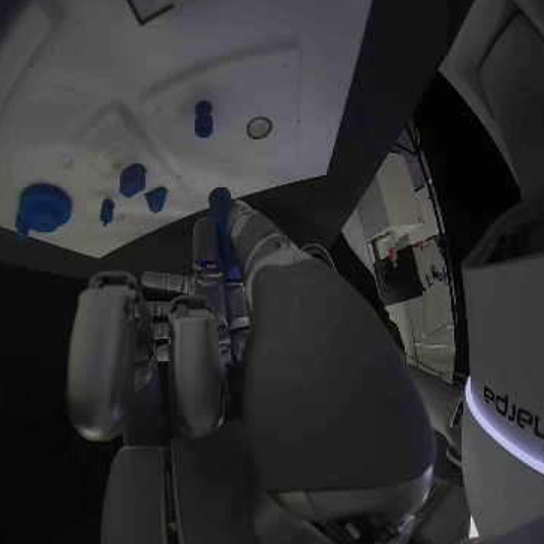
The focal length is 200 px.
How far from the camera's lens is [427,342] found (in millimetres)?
2295

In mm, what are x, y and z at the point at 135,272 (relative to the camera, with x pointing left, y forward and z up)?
(303, 390, 6)

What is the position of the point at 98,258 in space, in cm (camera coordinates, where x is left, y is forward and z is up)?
(30.3, 27.7, 2.6)

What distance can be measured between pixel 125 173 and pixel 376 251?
66.92 inches

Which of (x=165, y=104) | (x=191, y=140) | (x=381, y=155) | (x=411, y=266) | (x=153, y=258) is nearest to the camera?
(x=165, y=104)

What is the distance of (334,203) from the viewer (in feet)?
1.142

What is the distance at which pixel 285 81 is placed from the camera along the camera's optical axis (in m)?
0.124

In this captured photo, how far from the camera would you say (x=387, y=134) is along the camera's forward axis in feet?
0.652

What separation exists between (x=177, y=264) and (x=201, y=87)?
1.214 feet

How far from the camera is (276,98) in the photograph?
5.35 inches

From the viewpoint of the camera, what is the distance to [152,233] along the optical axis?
275 millimetres

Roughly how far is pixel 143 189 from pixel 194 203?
90 millimetres

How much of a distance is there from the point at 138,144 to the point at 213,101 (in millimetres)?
69

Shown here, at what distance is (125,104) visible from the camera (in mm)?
102

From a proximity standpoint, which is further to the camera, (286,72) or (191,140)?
(191,140)

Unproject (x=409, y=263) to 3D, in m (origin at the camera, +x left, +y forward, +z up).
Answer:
(-1.100, 1.397, 0.078)

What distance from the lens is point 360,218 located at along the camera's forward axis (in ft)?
5.049

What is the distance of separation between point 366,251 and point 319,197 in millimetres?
1379

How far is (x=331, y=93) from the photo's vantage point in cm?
14.2

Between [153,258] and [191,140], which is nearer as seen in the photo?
[191,140]

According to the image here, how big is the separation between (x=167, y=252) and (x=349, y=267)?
1328 mm

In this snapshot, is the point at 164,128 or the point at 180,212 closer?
the point at 164,128

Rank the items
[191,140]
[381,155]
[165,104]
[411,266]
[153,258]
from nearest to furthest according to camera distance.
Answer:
[165,104]
[191,140]
[381,155]
[153,258]
[411,266]
